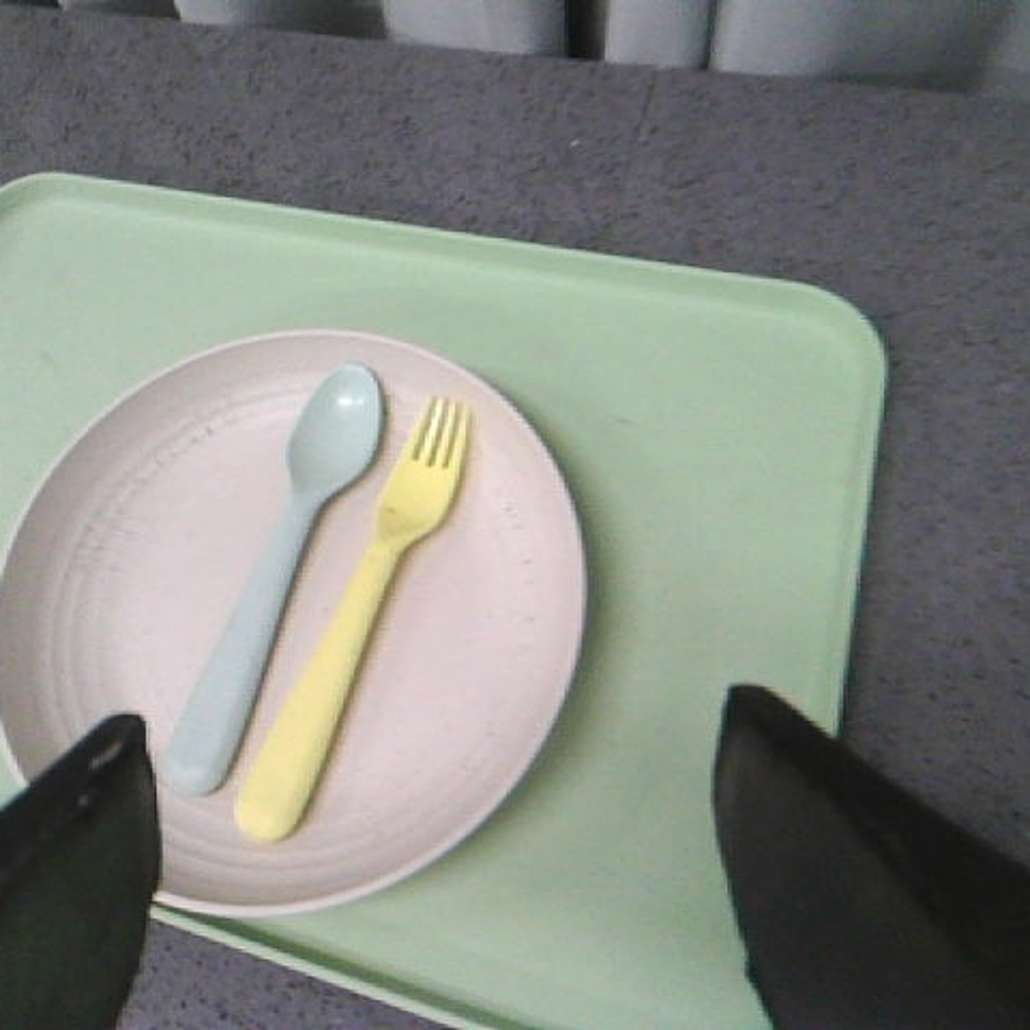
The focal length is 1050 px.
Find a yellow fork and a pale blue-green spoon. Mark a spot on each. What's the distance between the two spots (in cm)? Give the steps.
Yellow fork: at (419, 492), depth ≈ 37.7 cm
Pale blue-green spoon: at (333, 440), depth ≈ 39.0 cm
Difference across the image ≈ 3.7 cm
Depth difference = 39.0 - 37.7 = 1.3 cm
Distance = √(difference across the image² + depth difference²) = √(3.7² + 1.3²) = 3.9 cm
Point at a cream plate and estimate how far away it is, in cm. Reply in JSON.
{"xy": [142, 535], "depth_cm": 39.0}
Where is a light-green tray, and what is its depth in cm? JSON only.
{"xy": [704, 402], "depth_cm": 38.2}
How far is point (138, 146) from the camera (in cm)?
49.6
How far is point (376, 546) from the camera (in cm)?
36.8
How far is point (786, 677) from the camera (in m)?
0.334
